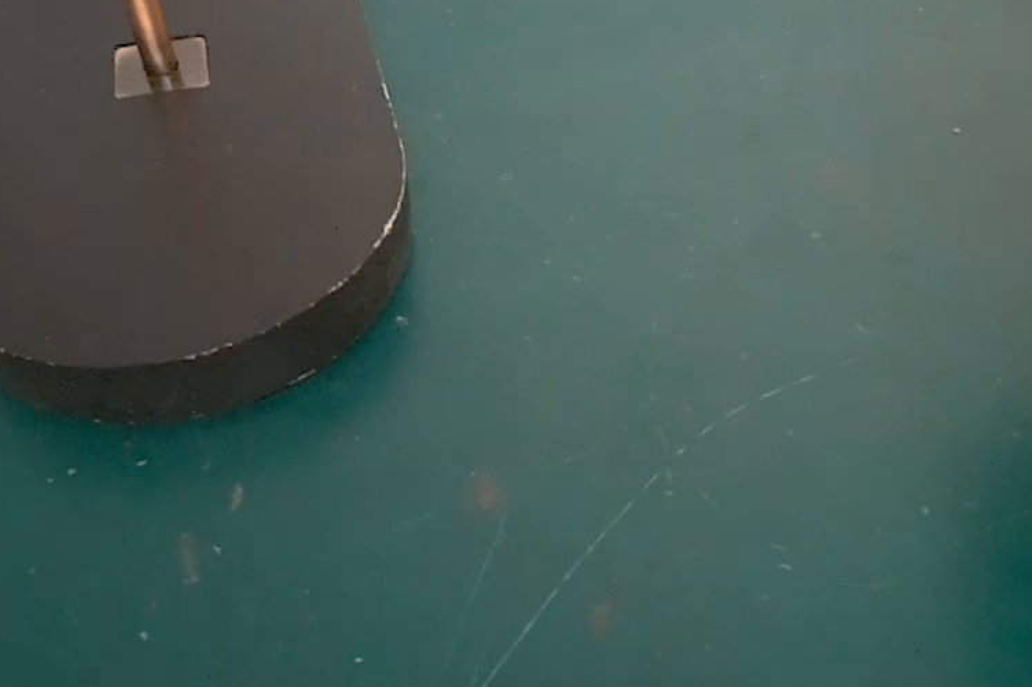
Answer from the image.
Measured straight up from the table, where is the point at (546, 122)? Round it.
0 cm
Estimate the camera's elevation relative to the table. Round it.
16 cm
